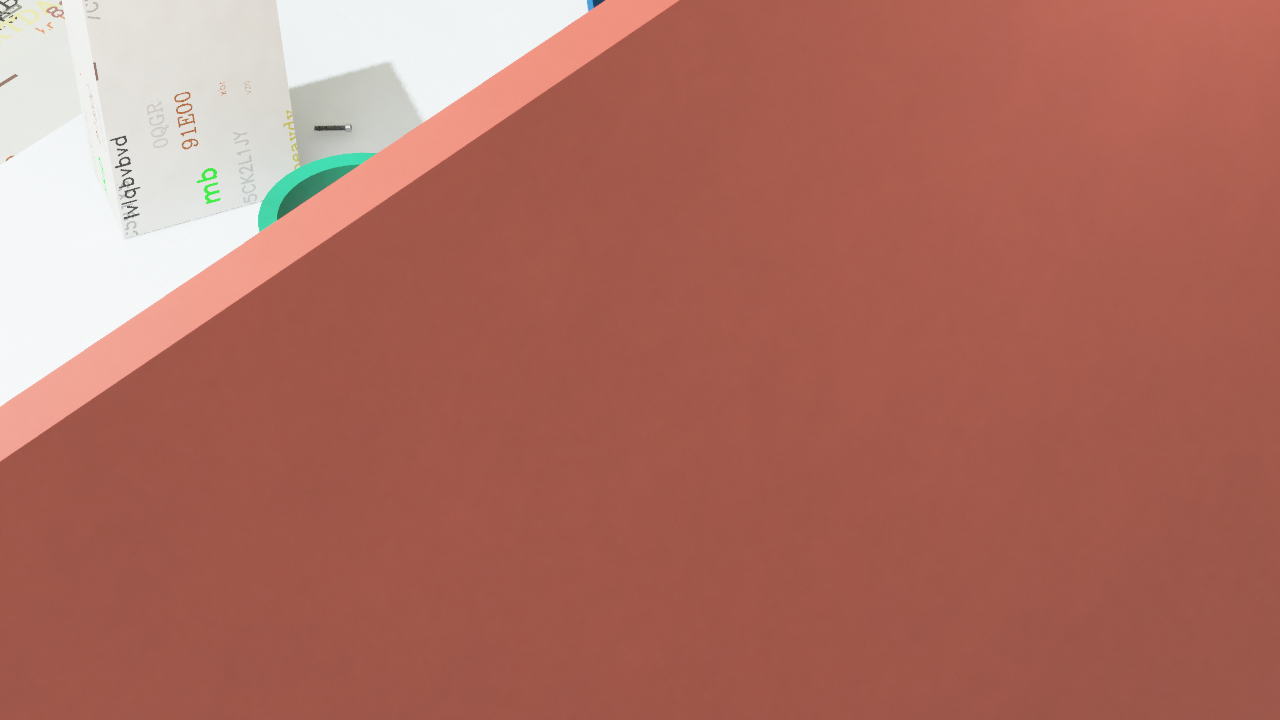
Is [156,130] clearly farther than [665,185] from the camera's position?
Yes

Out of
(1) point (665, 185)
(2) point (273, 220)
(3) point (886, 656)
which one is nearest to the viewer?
(1) point (665, 185)

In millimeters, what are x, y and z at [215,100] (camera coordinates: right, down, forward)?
(-217, -132, 2293)

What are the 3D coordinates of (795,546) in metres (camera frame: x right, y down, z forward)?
(0.062, 0.074, 1.782)

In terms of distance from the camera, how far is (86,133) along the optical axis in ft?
7.724

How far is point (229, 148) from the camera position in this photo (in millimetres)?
2315

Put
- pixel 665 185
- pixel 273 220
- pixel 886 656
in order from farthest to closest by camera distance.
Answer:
pixel 273 220 > pixel 886 656 > pixel 665 185

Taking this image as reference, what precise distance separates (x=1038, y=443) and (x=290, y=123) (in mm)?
574

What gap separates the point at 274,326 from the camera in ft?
4.847

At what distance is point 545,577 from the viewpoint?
1.660 meters

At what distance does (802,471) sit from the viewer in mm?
1761

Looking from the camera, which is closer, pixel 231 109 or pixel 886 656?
pixel 886 656

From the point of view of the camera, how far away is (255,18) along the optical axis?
2270mm

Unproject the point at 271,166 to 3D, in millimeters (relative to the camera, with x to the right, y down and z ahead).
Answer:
(-191, -100, 2332)

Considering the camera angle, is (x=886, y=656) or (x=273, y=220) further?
(x=273, y=220)

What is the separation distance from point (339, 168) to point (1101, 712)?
1.663 ft

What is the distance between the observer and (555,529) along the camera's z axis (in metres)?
1.651

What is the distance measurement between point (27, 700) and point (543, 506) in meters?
0.245

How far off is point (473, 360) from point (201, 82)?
0.747m

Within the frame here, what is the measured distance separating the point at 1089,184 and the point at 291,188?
573 millimetres

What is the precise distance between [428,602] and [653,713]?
0.175 m

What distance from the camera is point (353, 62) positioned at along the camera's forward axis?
242.9 centimetres

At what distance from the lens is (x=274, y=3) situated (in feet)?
7.442
